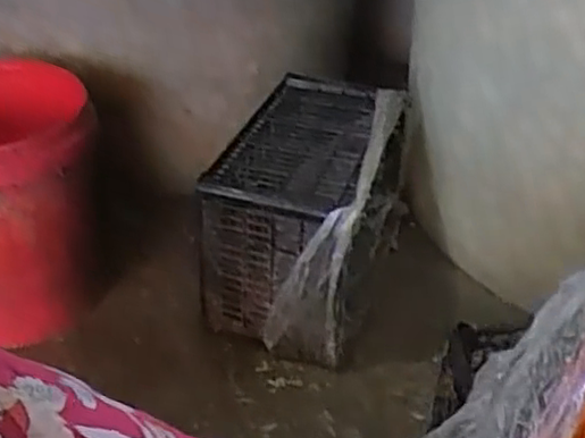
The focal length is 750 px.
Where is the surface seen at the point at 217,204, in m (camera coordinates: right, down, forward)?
(-0.115, -0.022, 1.163)

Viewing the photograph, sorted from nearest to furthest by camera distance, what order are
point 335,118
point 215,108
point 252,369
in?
point 252,369 → point 335,118 → point 215,108

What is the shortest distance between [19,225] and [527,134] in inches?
32.05

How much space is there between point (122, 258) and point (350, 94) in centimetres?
55.0

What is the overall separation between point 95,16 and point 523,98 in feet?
2.71

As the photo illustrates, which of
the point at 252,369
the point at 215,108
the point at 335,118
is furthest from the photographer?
the point at 215,108

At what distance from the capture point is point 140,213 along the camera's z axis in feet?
4.94

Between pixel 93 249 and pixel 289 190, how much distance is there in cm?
49.3

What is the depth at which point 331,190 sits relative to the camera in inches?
45.55

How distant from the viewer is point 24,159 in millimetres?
1103

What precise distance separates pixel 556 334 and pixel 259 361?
0.75 meters

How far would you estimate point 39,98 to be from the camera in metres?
1.25

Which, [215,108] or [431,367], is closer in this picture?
[431,367]

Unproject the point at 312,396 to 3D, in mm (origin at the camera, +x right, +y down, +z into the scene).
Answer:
(33, 282, 1198)

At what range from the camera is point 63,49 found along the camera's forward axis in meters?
1.50

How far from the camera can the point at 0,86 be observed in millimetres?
1248

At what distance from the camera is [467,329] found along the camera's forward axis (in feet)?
3.20

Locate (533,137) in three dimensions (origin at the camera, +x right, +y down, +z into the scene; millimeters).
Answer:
(395, -133, 1230)

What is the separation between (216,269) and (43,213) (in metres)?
0.28

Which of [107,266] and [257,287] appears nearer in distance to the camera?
[257,287]

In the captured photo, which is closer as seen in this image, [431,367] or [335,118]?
[431,367]

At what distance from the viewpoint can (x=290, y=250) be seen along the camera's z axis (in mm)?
1140

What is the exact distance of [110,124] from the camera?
1.60 meters
